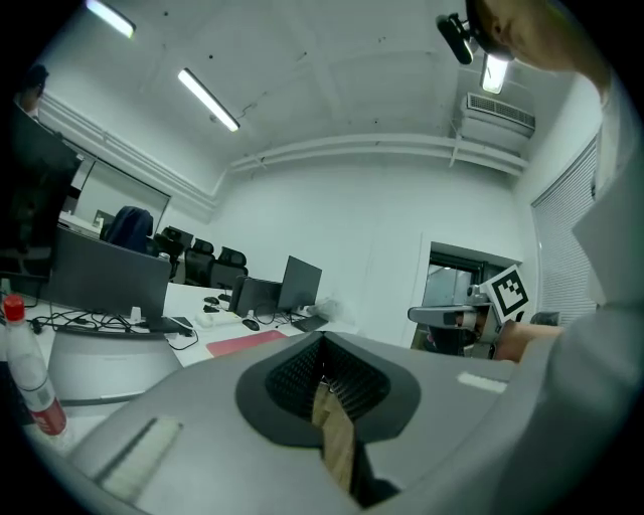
### whats closer to the camera point (261,160) or the mat at (247,341)
Should be the mat at (247,341).

### the camera and point (433,156) less than 3 feet apart? Reply YES or NO.
NO

### Hey, which is nearer the camera, point (350,170) or point (384,245)?
Looks like point (384,245).

### Who is nearer to the camera, point (382,223) or point (181,227)?
Point (382,223), it seems.

### What's the depth to point (256,230)?
About 7.9 feet.

